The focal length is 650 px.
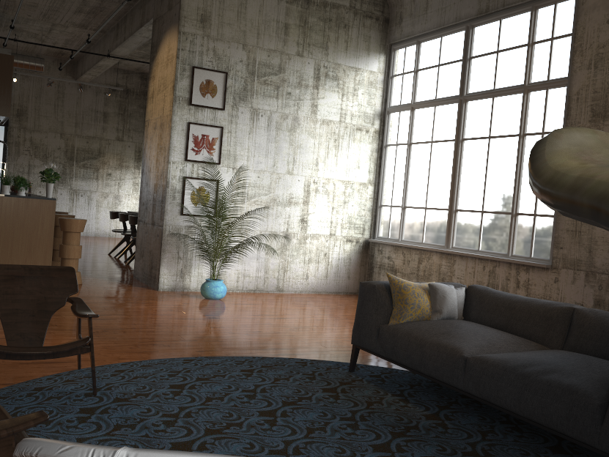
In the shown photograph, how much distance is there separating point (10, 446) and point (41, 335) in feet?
8.51

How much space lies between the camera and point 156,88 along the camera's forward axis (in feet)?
33.9

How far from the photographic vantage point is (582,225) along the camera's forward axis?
765 cm

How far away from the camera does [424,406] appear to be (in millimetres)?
4880

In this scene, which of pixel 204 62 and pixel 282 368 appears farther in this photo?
pixel 204 62

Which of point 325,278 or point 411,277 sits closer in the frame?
point 411,277

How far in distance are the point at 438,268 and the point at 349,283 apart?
1933 mm

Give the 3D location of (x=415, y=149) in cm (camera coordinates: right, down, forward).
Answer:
(178, -128, 1054)

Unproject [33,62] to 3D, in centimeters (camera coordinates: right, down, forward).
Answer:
(-654, -400, 1545)

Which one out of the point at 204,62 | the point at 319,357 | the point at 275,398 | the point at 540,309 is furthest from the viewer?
the point at 204,62

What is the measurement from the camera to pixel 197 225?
9164mm

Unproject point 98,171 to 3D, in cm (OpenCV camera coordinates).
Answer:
(-636, -178, 1985)

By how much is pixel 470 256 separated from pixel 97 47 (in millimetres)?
11689

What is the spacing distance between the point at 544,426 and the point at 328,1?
842 centimetres

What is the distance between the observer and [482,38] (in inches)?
368

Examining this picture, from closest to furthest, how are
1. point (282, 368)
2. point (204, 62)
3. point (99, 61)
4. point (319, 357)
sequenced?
point (282, 368) → point (319, 357) → point (204, 62) → point (99, 61)

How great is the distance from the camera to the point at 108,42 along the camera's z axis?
15318mm

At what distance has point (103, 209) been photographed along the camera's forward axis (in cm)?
2001

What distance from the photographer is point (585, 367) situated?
157 inches

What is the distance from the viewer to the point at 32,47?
17.9 meters

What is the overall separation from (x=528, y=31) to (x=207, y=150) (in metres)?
4.77

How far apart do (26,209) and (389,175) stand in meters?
5.80
